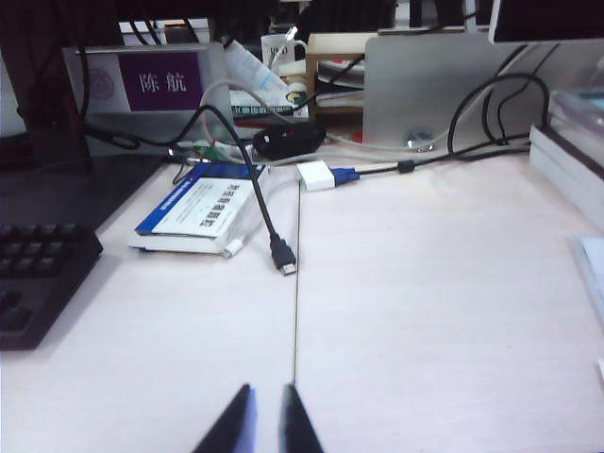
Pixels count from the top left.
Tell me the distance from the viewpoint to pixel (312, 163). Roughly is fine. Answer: ~60 centimeters
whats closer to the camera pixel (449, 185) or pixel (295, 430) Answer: pixel (295, 430)
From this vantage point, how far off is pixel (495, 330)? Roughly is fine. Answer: ~34 centimeters
